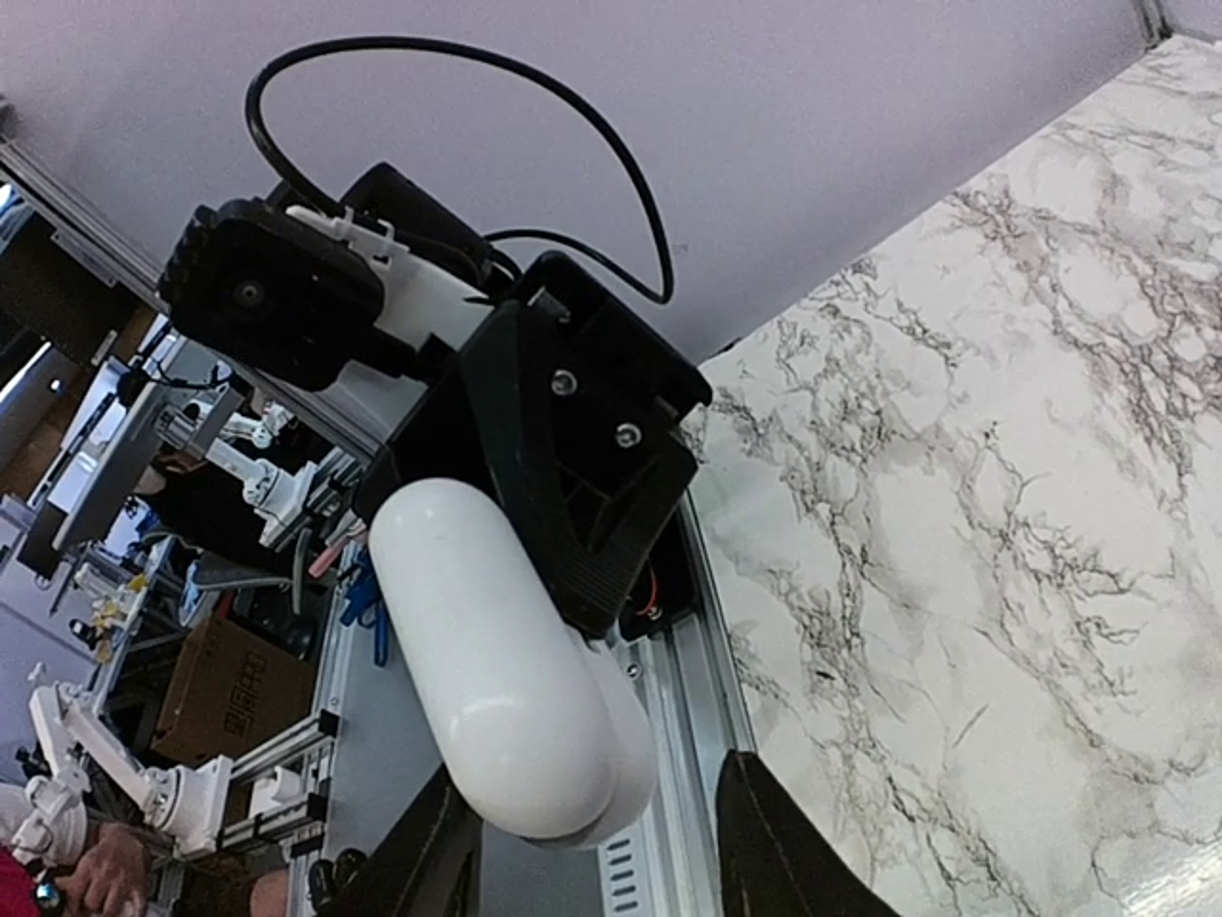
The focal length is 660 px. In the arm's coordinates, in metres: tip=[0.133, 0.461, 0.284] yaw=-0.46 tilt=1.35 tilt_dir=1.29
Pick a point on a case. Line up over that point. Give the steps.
Case: at (501, 648)
Spot straight below the gripper: (602, 786)
Gap right in the image ≈ 0.007 m, ignoring height (the point only appears left of the landing spot because of the viewpoint)
Gap up in the image ≈ 0.010 m
Image right, in the arm's axes = (cos(yaw), sin(yaw)) = (cos(-0.46), sin(-0.46)) = (0.896, -0.444)
Image up, in the arm's axes = (-sin(yaw), cos(yaw)) = (0.444, 0.896)
Move = gap right × image right + gap up × image up = 0.007 × (0.896, -0.444) + 0.010 × (0.444, 0.896) = (0.011, 0.006) m
New position = tip + move = (0.133, 0.461) + (0.011, 0.006) = (0.144, 0.467) m
Distance to move = √(0.011² + 0.006²) = 0.013 m
Lined up to begin with (within 0.02 m)? 0.013 < 0.02, so yes
